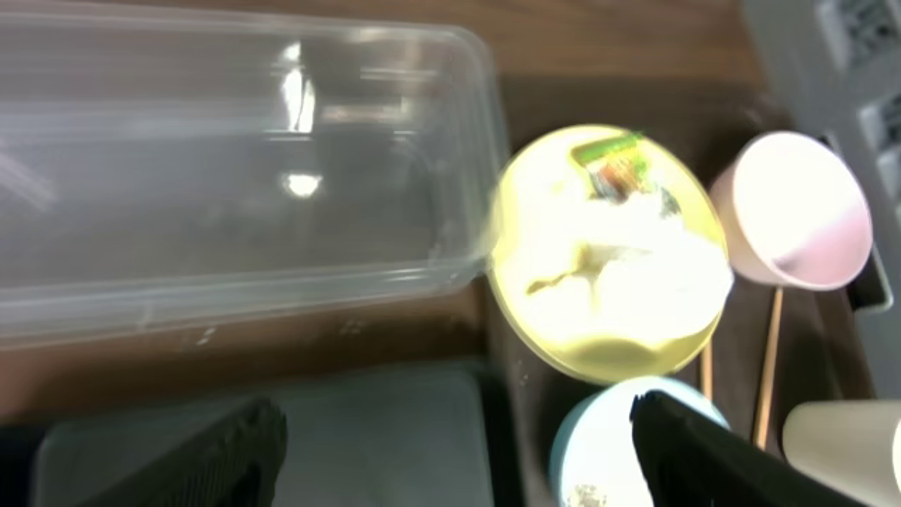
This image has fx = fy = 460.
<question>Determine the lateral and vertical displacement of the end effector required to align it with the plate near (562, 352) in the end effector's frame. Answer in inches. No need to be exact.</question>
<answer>It's 3 in to the right and 5 in down in the gripper's frame.</answer>
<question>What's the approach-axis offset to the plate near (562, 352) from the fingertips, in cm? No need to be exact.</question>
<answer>About 18 cm.</answer>
